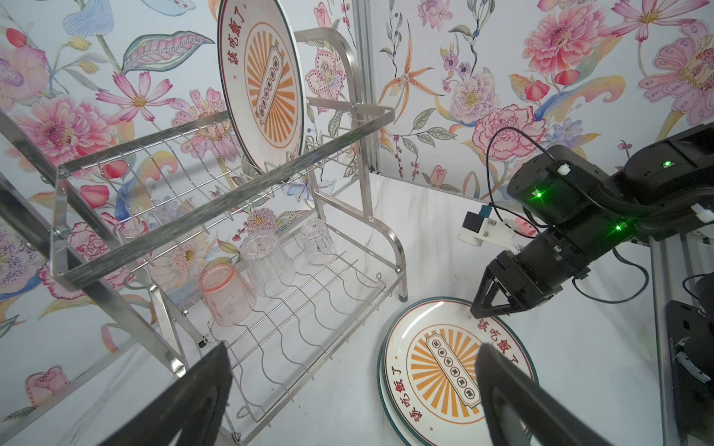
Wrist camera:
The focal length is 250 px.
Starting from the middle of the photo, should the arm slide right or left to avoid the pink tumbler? Right.
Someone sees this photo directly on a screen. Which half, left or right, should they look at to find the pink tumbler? Left.
